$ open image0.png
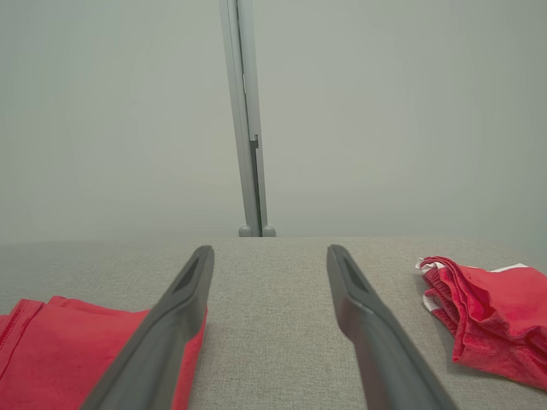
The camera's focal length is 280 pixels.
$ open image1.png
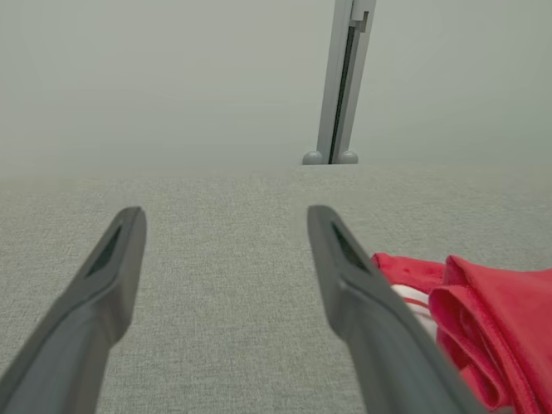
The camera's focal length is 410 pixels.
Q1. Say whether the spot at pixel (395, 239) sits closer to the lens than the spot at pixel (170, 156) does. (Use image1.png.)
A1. Yes.

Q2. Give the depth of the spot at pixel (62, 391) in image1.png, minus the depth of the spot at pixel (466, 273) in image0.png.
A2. -8.5 inches.

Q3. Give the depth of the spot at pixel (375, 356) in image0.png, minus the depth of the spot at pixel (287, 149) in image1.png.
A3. -30.4 inches.

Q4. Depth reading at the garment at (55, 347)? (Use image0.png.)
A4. Approx. 8.6 inches.

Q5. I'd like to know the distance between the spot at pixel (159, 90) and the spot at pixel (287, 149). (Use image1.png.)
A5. Approx. 11.0 inches.

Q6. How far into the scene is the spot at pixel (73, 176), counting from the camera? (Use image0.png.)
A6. Approx. 33.8 inches.

